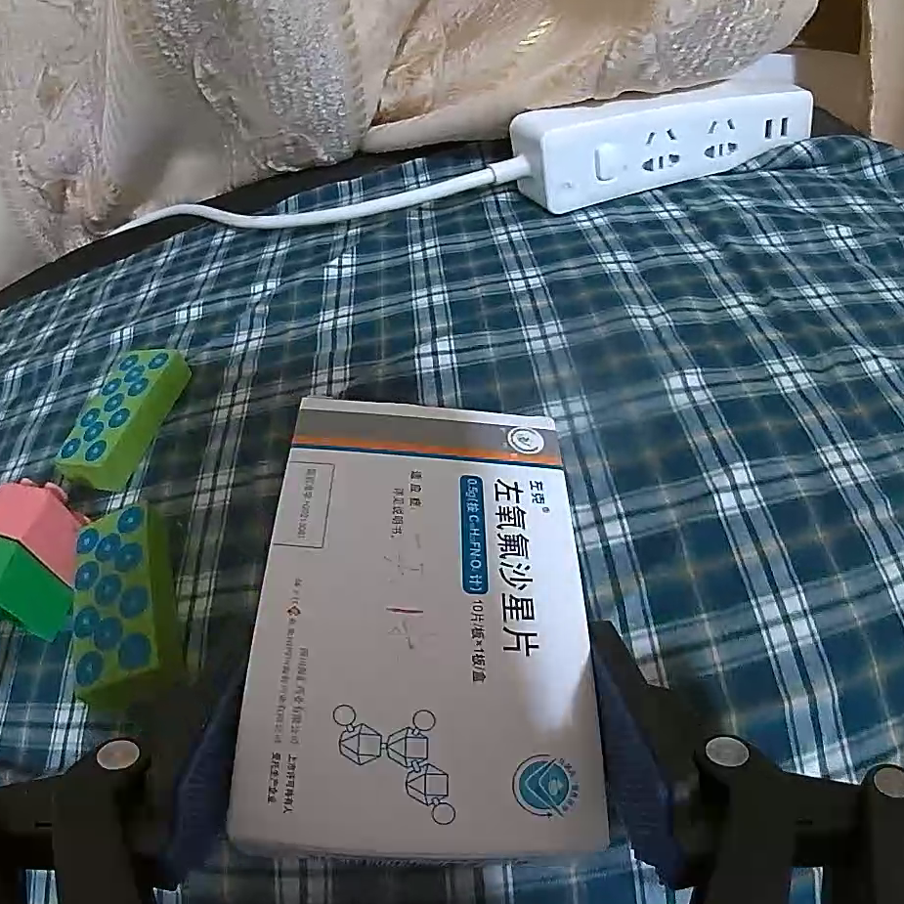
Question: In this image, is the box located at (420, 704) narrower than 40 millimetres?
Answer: Nope

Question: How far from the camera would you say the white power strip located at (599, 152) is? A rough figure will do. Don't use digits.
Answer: Two hundred thirty-six millimetres

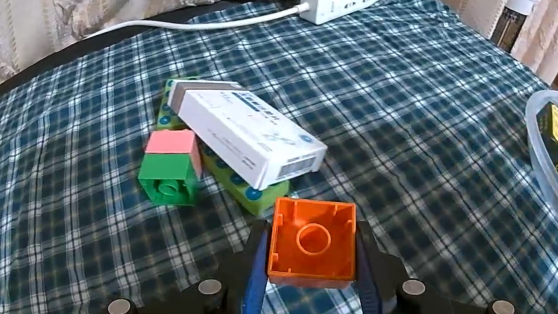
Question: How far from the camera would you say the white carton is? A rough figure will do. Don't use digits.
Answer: One hundred seventy-one millimetres

